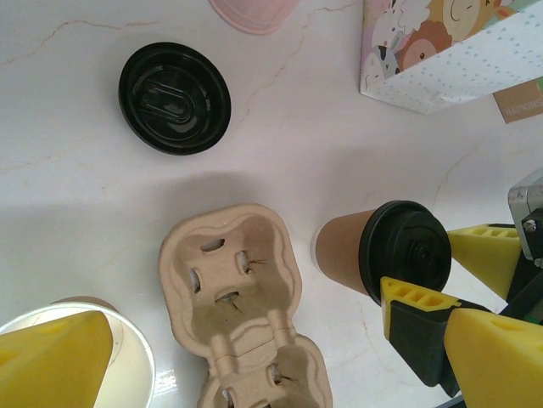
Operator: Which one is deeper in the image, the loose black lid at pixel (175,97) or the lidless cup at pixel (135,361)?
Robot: the loose black lid
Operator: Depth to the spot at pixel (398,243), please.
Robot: 24.3 cm
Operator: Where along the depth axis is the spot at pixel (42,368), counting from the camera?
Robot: 6.9 cm
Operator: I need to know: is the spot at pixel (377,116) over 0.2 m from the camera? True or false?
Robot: true
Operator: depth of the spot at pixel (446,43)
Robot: 28.4 cm
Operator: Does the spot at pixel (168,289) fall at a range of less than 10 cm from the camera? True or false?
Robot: false
